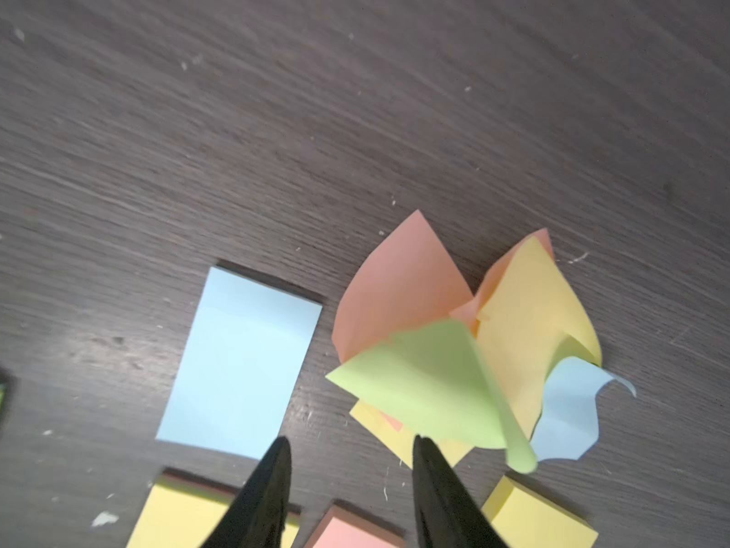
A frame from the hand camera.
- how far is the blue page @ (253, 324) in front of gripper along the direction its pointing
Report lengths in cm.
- 5.3 centimetres
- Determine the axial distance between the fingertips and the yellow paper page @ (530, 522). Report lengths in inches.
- 1.6 inches
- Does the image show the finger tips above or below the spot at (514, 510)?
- above
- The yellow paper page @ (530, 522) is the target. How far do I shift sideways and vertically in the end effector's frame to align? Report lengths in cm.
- 10.1 centimetres right, 11.4 centimetres down
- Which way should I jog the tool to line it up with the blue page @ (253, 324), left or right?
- left
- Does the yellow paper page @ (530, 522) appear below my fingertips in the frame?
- yes
